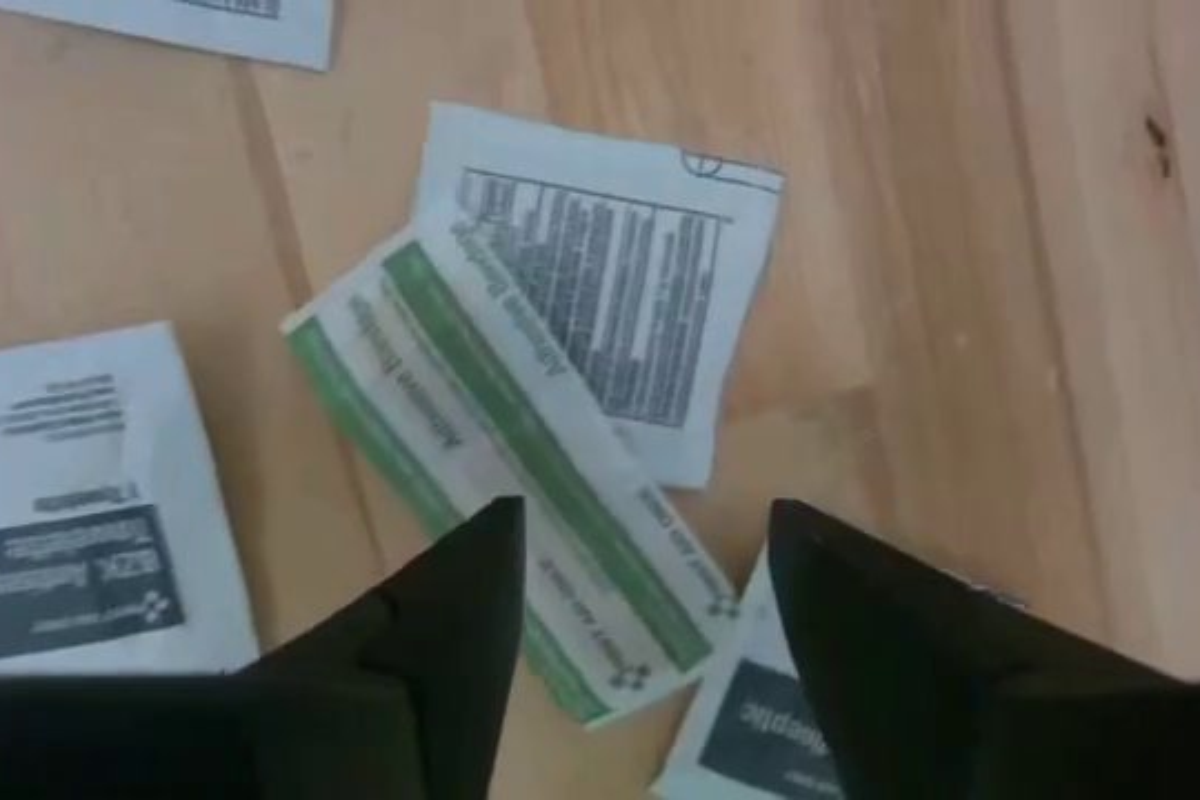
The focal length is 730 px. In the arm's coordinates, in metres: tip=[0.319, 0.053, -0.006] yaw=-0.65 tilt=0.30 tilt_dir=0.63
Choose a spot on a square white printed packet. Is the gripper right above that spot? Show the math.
Square white printed packet: at (614, 281)
Spot straight below the gripper: (658, 510)
Gap right in the image ≈ -0.007 m
Gap up in the image ≈ 0.037 m
Image right, in the arm's axes = (cos(yaw), sin(yaw)) = (cos(-0.65), sin(-0.65)) = (0.796, -0.605)
Image up, in the arm's axes = (-sin(yaw), cos(yaw)) = (0.605, 0.796)
Move = gap right * image right + gap up * image up = -0.007 * (0.796, -0.605) + 0.037 * (0.605, 0.796) = (0.017, 0.034) m
Target = tip + move = (0.319, 0.053) + (0.017, 0.034) = (0.336, 0.087) m
Distance to move = sqrt(0.017^2 + 0.034^2) = 0.038 m
Lined up (within 0.02 m)? 0.038 >= 0.02, so no
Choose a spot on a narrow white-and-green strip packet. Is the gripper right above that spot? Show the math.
Narrow white-and-green strip packet: at (503, 481)
Spot straight below the gripper: (658, 510)
Gap right in the image ≈ -0.025 m
Gap up in the image ≈ 0.006 m
Image right, in the arm's axes = (cos(yaw), sin(yaw)) = (cos(-0.65), sin(-0.65)) = (0.796, -0.605)
Image up, in the arm's axes = (-sin(yaw), cos(yaw)) = (0.605, 0.796)
Move = gap right * image right + gap up * image up = -0.025 * (0.796, -0.605) + 0.006 * (0.605, 0.796) = (-0.016, 0.020) m
Target = tip + move = (0.319, 0.053) + (-0.016, 0.020) = (0.303, 0.073) m
Distance to move = sqrt((-0.016)^2 + 0.020^2) = 0.026 m
Lined up (within 0.02 m)? 0.026 >= 0.02, so no
